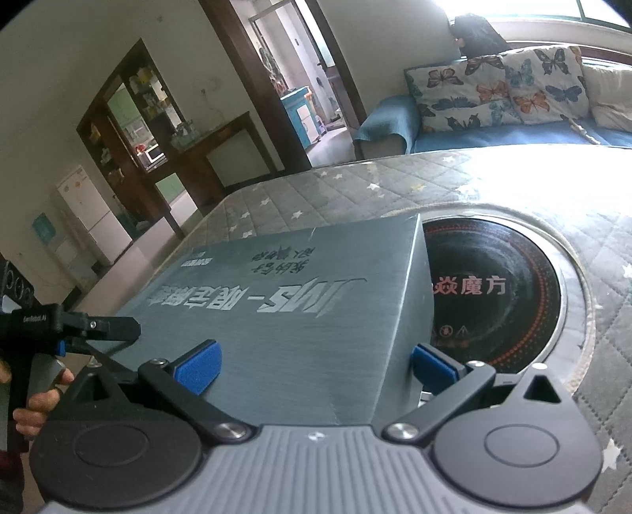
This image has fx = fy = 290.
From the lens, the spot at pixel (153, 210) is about 3703 mm away.
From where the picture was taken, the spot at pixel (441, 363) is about 106 mm away.
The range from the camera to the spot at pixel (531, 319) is 203 mm.
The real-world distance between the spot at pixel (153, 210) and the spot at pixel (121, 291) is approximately 1708 mm.
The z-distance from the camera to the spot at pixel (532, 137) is 1030 mm.
